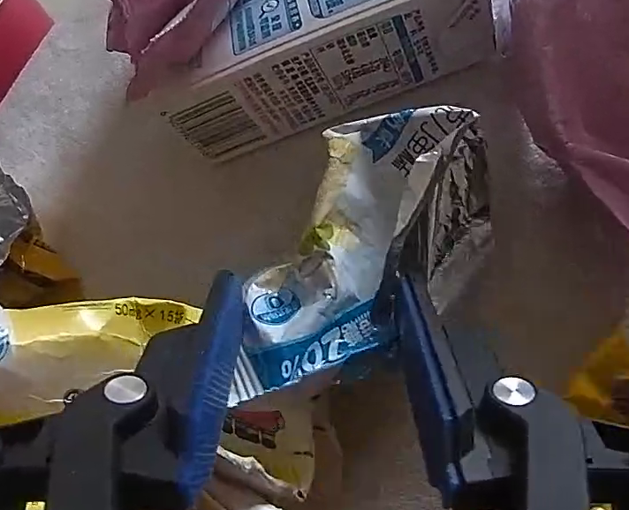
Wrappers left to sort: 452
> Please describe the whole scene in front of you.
My two gripper fingers are on either side of a crumpled blue and white wrapper with a silvery inside. Around it on a pale surface are a yellow packet, a white box with a barcode, and some dusky pink material at the top and right. More yellowish-orange packaging shows at the left and right edges.
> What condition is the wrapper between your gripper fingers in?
Crumpled and torn open
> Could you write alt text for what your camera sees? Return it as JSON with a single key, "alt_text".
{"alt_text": "Two dark gripper fingers with blue inner pads on either side of a crumpled blue and white wrapper, with other packaging scattered on a pale surface."}
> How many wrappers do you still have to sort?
I still have 452 wrappers to sort.
> At what distance from the camera does pixel column 181, row 45 appear?
Depth: 150 mm.
> How far is the white milk carton at pixel column 342, row 39 from where the picture was taken?
143 mm from the camera.
